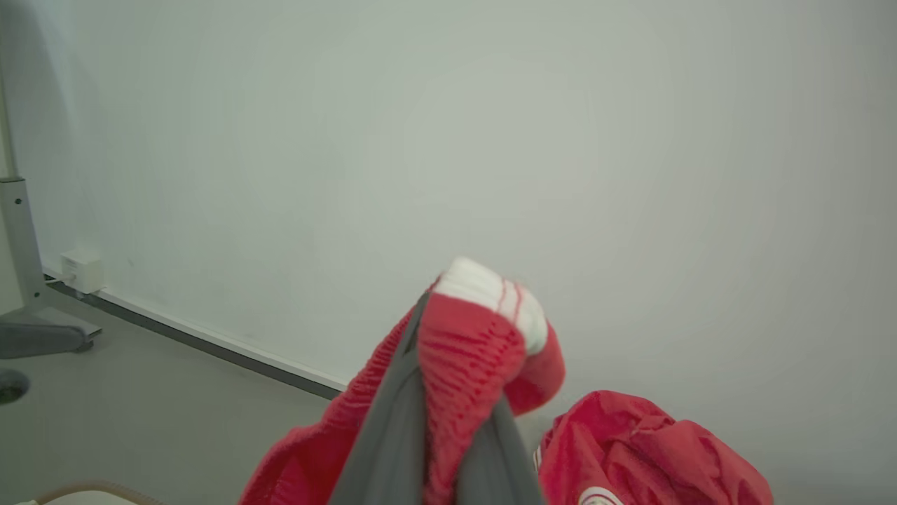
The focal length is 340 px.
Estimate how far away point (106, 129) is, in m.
0.720
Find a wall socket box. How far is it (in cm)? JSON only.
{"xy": [80, 271], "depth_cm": 82.3}
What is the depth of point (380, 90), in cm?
57.0
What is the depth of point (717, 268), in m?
0.543
